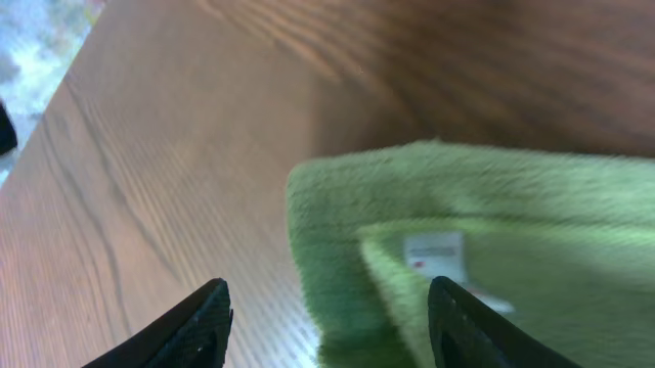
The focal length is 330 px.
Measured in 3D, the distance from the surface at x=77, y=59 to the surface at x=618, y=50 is 60.1 cm.
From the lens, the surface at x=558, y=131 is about 14.0 cm away.
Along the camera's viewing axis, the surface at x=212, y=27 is 30.3 cm out.
